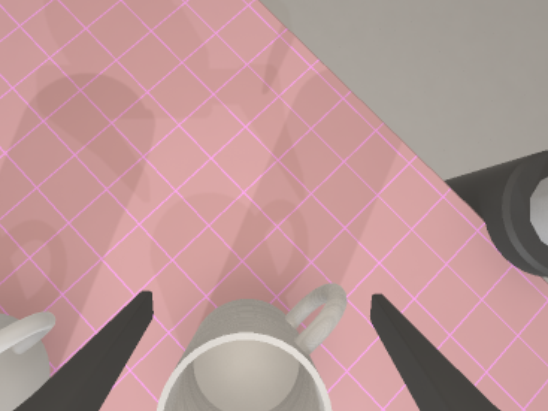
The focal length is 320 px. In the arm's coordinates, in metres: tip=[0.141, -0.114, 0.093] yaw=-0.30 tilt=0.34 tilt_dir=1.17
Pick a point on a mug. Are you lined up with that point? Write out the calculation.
Mug: pixel (250, 398)
Spot straight below the gripper: (258, 283)
Error right in the image: about -0.005 m
Error up in the image: about -0.073 m
Image right, in the arm's axes = (cos(yaw), sin(yaw)) = (cos(-0.30), sin(-0.30)) = (0.955, -0.296)
Image up, in the arm's axes = (-sin(yaw), cos(yaw)) = (0.296, 0.955)
Move = error right * image right + error up * image up = -0.005 * (0.955, -0.296) + (-0.073) * (0.296, 0.955) = (-0.026, -0.068) m
Target = tip + move = (0.141, -0.114) + (-0.026, -0.068) = (0.115, -0.182) m
Distance to move = sqrt((-0.026)^2 + (-0.068)^2) = 0.073 m
Lined up (within 0.02 m)? 0.073 >= 0.02, so no
